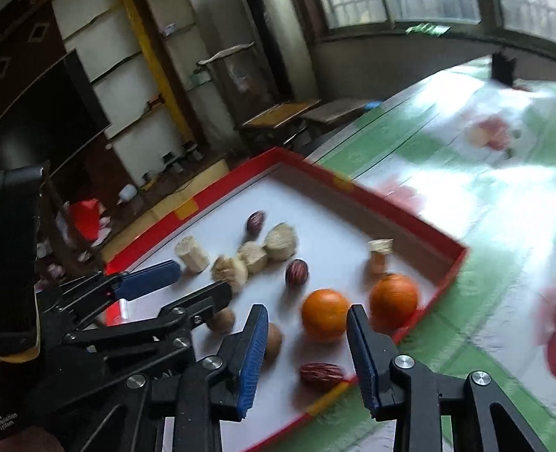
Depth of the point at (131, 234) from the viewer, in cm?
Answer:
152 centimetres
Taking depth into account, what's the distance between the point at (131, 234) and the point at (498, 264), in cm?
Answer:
178 centimetres
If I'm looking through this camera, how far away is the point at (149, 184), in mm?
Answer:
1781 millimetres
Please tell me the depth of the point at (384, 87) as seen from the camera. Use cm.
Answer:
141 centimetres
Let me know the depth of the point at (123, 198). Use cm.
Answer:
170 centimetres
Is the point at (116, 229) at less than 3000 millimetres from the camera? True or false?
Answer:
true
